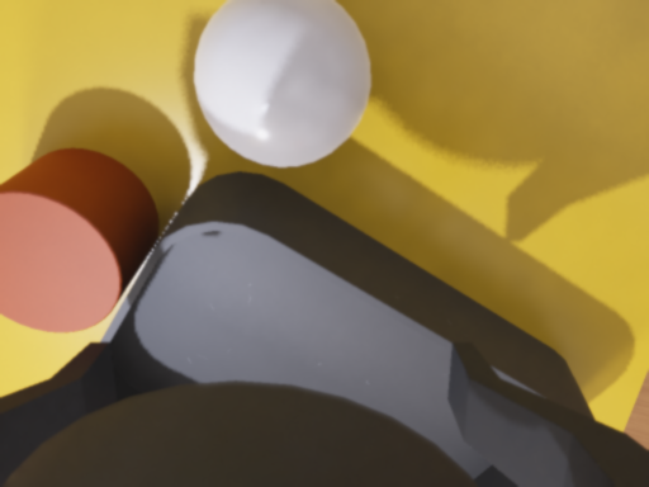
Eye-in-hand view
How far from the camera would you say the cylinder @ (71, 239) is? Give it in cm. Answer in a sentence. Answer: Seen from the camera, the cylinder @ (71, 239) lies at a depth of 13.4 cm.
What depth would a depth sensor at the camera report for the tray @ (311, 321)? Give it in cm. Answer in a sentence. Answer: The camera sees the tray @ (311, 321) at a depth of 17.8 cm.
distance camera the ball @ (283, 77)
Give it in cm. Answer in a sentence. Answer: Measured from the camera, the ball @ (283, 77) is 10.5 cm away.
How far into the scene is the spot at (46, 364), counting from the camera? Give it in cm. Answer in a sentence. Answer: The estimated depth of the spot at (46, 364) from the camera is 19.8 cm.
Could you work out the distance between the cylinder @ (71, 239) and the tray @ (311, 321)? Give it in cm. Answer in a sentence. Answer: distance from the cylinder @ (71, 239) to the tray @ (311, 321) is roughly 7.8 cm
